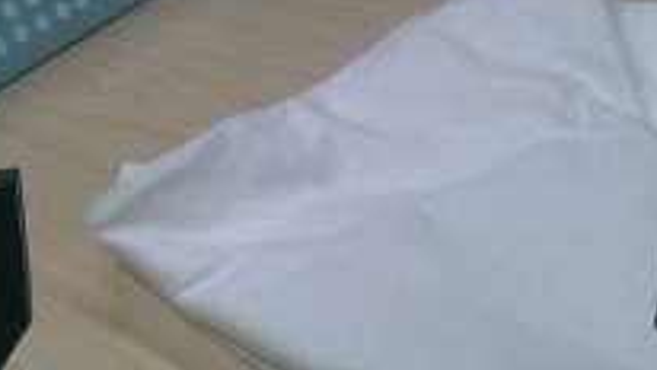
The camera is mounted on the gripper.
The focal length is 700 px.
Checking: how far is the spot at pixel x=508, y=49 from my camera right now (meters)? About 0.261 metres.
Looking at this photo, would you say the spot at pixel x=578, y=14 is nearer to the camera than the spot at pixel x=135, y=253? No.
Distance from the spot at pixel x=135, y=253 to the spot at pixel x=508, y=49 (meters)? About 0.153 metres.
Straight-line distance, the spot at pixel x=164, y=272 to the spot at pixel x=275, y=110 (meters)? About 0.075 metres.
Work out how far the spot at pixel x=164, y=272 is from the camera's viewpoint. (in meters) About 0.207 metres.
